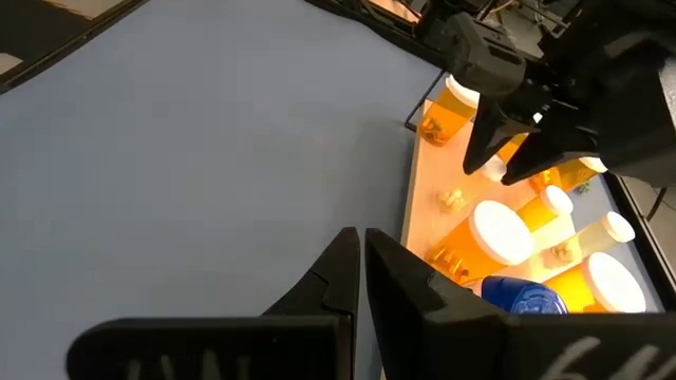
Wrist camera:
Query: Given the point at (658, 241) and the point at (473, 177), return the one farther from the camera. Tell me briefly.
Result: The point at (658, 241).
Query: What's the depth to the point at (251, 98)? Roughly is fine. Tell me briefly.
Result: Maybe 372 mm.
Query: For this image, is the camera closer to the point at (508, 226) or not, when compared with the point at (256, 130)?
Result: Yes.
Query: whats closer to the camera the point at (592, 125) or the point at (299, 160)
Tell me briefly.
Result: Going with the point at (592, 125).
